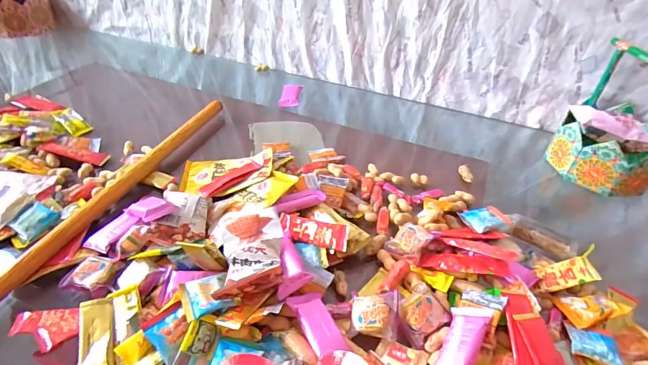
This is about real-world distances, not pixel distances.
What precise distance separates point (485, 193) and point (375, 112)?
0.348 meters

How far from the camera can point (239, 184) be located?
0.584 m

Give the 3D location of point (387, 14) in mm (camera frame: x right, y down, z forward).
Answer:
(128, -339, 761)

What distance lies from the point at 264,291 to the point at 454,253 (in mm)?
252

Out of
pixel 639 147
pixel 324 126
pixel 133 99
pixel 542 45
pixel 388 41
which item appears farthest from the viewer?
pixel 133 99

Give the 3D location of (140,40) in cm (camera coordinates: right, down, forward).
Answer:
(-50.4, -38.9, 103.4)

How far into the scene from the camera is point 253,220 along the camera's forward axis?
48.3 centimetres

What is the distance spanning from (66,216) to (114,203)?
0.067m

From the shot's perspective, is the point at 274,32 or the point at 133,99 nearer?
the point at 274,32

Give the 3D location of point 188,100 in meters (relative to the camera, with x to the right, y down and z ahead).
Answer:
(-0.408, -0.248, 1.133)

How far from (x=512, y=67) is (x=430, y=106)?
179mm

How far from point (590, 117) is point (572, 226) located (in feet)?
1.183

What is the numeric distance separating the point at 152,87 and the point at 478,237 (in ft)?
3.344

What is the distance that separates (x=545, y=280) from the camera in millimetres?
465

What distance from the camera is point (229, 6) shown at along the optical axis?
873mm

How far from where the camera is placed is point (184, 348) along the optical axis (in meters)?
0.383

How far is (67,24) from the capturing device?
106.5 cm

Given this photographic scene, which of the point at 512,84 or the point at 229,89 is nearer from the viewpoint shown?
the point at 512,84

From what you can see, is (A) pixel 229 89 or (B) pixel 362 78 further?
(A) pixel 229 89

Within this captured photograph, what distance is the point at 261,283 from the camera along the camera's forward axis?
0.407m

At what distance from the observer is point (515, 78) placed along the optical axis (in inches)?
29.32

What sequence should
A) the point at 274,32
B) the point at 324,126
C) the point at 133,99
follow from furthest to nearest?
the point at 133,99 → the point at 324,126 → the point at 274,32

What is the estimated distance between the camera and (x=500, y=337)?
0.413 m
